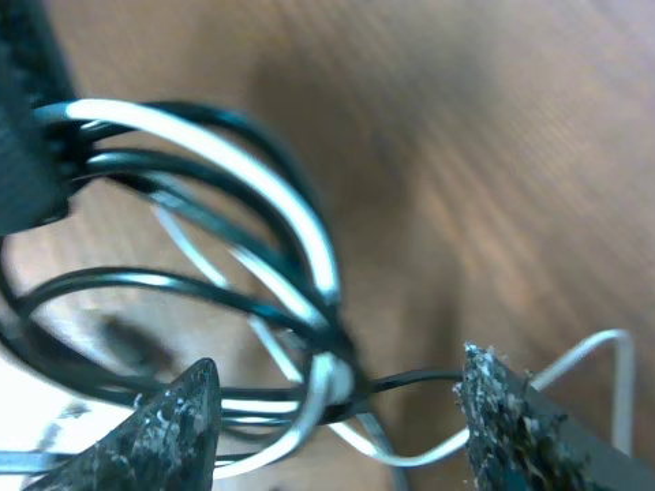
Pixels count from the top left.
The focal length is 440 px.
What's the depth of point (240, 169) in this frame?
About 9.2 cm.
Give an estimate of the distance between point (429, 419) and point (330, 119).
About 17.2 cm.
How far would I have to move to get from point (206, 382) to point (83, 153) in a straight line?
About 5.0 cm.
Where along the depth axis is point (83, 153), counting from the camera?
About 8.2 cm.
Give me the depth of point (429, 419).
About 20.0 cm.
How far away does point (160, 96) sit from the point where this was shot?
About 26.1 cm.
